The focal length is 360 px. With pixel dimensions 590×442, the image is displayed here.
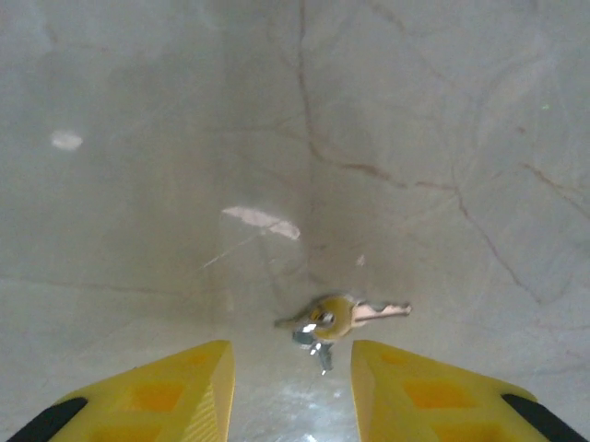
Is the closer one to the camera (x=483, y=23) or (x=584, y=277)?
(x=483, y=23)

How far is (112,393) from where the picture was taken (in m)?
0.065

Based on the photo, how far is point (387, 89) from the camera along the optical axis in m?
0.067

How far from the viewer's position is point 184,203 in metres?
0.076

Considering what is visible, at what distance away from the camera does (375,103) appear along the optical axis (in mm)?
69

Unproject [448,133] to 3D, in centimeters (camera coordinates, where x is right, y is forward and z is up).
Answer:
(3.3, 7.4, 1.8)

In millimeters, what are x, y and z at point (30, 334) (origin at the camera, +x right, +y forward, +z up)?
(-68, 93, -29)

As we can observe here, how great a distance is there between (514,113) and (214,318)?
0.281ft

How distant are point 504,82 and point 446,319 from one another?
0.233 feet

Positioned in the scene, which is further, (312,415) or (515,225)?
(312,415)

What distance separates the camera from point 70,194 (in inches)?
2.83

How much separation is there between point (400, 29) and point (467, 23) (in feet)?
0.040

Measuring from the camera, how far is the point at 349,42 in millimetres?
62

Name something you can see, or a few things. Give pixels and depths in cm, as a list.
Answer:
- small brass key (337, 318): 10.4 cm

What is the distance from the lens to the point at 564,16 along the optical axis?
6.3cm

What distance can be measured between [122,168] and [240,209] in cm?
2.5

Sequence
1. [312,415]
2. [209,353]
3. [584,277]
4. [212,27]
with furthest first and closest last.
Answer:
[312,415], [584,277], [209,353], [212,27]

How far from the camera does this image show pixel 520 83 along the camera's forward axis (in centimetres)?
7.0
